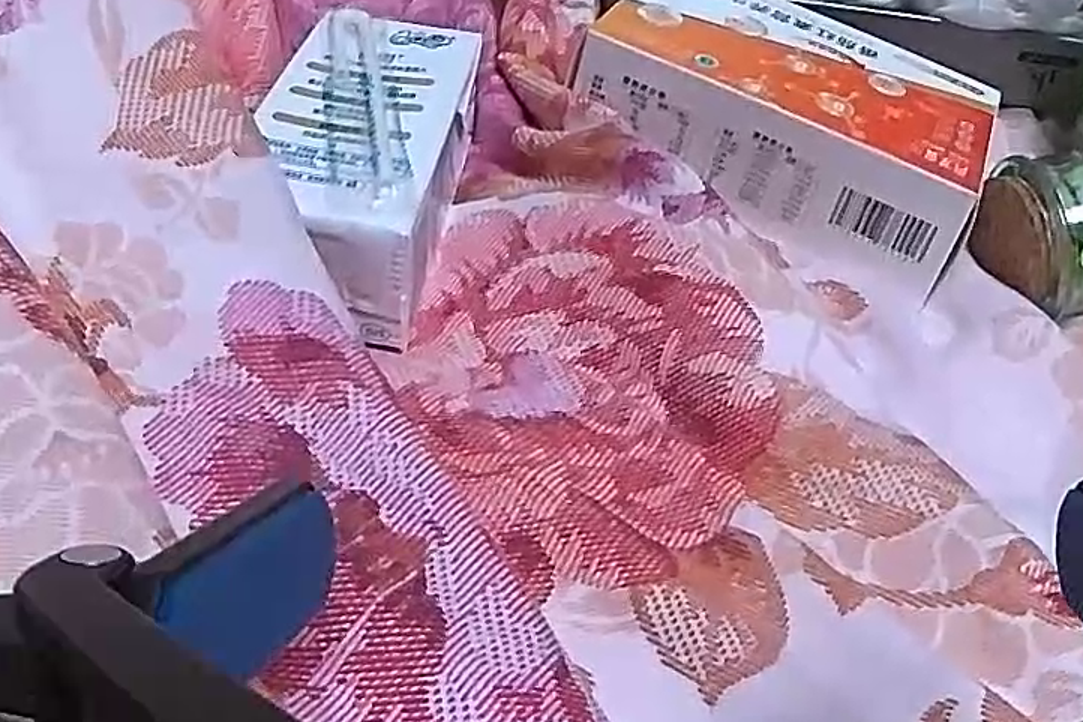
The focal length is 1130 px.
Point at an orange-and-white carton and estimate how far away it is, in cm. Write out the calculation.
Pixel: (789, 132)
Edges: (599, 21), (976, 206)
Apparent size = sqrt((976 - 599)**2 + (206 - 21)**2) = 420 px
Physical size ~ 12.4 cm
Depth = focal length * physical size / apparent size = 1130 * 12.4 / 420 = 33.4 cm
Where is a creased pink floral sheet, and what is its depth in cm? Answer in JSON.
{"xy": [624, 388], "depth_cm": 26.4}
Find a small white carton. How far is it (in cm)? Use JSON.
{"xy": [377, 147], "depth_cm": 27.2}
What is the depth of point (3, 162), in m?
0.206
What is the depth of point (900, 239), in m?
0.329
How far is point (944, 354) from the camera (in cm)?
31.6
